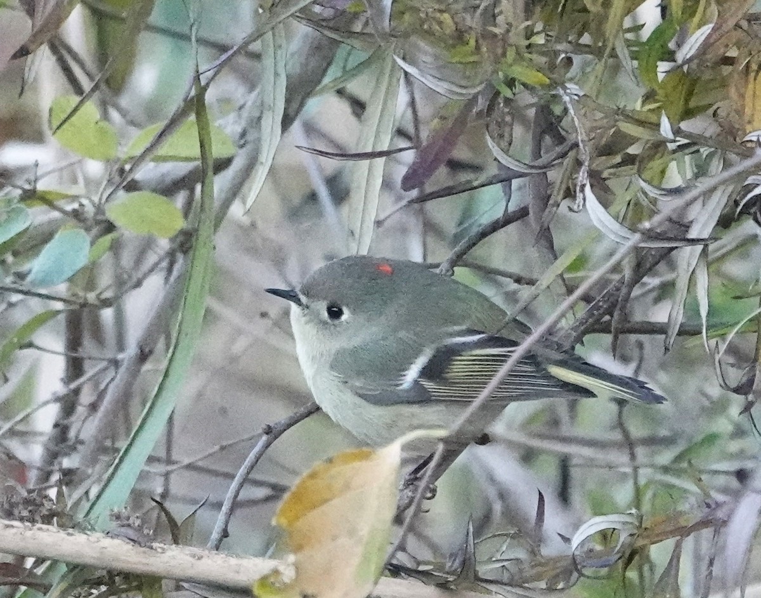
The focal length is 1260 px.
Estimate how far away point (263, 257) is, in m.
0.419
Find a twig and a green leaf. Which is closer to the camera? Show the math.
Twig: at (226, 194), depth ≈ 30.7 cm
Green leaf: at (179, 344), depth ≈ 25.5 cm
Comparison: 25.5 < 30.7
Answer: green leaf
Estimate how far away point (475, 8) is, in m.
0.245
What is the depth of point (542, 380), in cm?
31.7
